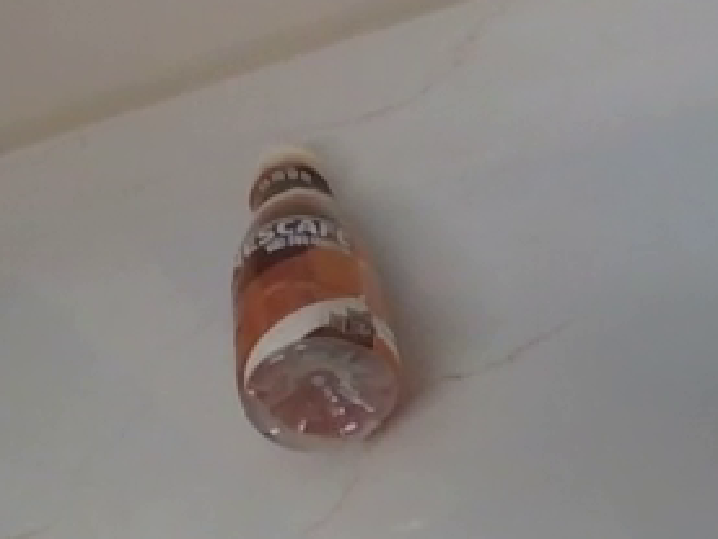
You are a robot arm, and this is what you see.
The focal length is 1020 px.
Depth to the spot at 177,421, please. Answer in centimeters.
The depth is 43.3 cm.
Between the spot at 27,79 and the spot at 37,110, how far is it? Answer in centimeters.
Just about 2.4 cm.
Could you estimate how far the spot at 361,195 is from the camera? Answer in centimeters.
Estimated at 47.4 cm.
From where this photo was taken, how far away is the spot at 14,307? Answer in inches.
It's 21.3 in away.
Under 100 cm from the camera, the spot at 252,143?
Yes
